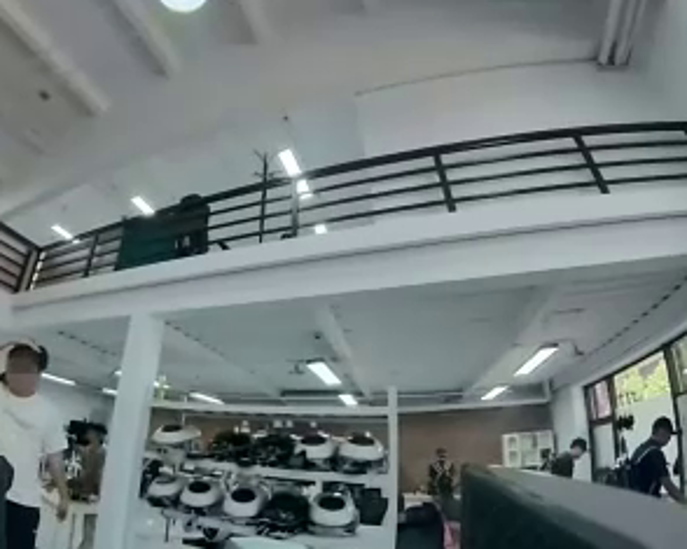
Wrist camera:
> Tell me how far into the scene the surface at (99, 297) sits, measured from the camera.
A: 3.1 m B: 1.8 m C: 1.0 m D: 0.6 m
A
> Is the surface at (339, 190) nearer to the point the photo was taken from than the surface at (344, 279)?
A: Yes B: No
B
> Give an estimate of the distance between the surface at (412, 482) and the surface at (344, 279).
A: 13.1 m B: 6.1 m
B
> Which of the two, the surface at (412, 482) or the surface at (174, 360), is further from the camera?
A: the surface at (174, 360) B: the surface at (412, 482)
B
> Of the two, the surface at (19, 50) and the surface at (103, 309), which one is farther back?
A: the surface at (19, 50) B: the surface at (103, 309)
A
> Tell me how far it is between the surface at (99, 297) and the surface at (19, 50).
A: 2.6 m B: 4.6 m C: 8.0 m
B
